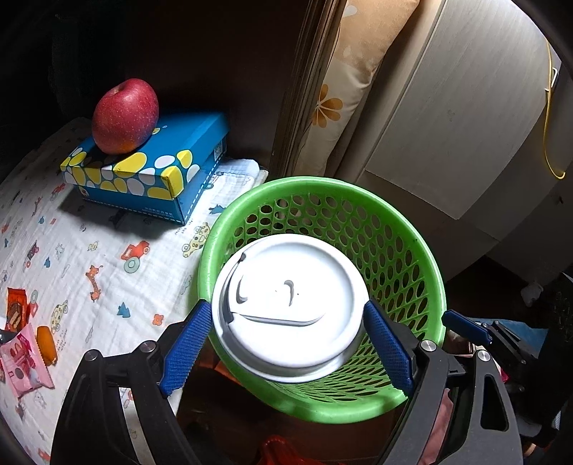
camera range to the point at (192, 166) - 21.5 cm
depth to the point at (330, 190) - 27.7 cm
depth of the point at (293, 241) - 12.7 cm
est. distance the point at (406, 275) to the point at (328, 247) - 21.0 cm
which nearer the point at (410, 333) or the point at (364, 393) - the point at (410, 333)
